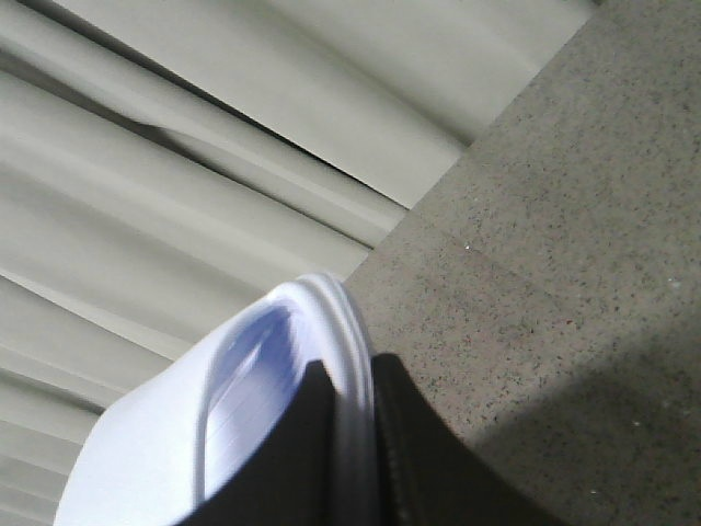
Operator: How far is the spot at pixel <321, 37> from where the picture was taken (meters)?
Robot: Estimated at 0.516 meters.
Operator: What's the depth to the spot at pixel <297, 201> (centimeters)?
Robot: That's 62.3 centimeters.
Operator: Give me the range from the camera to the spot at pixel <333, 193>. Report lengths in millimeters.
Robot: Looks like 595 millimeters.
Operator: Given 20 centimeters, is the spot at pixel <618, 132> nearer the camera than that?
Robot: no
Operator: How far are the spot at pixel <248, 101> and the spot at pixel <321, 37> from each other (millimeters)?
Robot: Looks like 93 millimeters.
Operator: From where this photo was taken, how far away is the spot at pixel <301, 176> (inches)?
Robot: Estimated at 22.9 inches.
